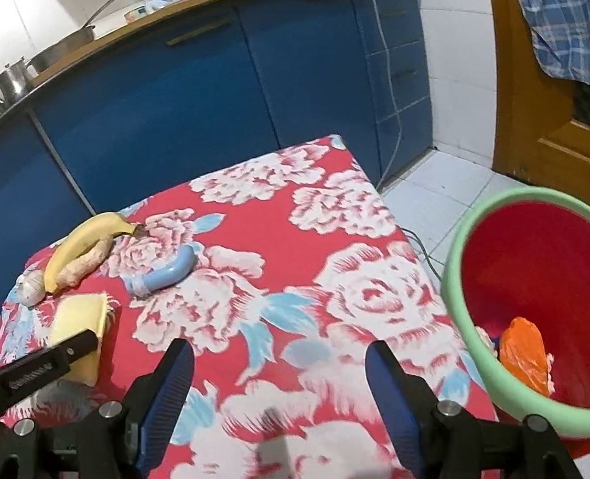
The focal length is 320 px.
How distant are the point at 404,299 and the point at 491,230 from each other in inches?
6.15

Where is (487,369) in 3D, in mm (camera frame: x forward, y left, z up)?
(170, -127, -82)

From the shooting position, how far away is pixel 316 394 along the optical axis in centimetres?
17.7

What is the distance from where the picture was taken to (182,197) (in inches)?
15.75

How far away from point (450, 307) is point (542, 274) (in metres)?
0.214

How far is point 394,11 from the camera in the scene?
2.774 feet

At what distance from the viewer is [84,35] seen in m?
0.568

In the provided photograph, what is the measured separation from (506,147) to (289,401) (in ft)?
4.129

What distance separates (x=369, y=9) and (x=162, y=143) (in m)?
0.736

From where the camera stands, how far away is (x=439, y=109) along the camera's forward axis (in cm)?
118.3

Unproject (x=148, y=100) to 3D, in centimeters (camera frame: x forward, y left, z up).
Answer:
(55.1, 28.6, 28.1)

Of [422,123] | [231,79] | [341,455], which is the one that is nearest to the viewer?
[341,455]

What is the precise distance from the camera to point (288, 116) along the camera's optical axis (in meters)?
0.783

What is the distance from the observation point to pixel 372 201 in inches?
11.68

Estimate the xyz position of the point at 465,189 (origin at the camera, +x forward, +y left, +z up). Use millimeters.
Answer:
(1104, -653, 200)

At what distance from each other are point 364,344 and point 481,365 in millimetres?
83

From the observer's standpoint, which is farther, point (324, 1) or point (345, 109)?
point (345, 109)

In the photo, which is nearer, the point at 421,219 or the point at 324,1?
the point at 324,1

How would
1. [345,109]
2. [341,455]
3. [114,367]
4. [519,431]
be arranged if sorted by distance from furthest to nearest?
[345,109] > [114,367] > [341,455] > [519,431]

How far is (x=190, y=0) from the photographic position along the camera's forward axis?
19.21 inches

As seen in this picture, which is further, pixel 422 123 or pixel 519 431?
pixel 422 123

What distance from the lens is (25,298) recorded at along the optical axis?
305 mm

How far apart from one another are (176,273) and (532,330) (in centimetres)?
44.6
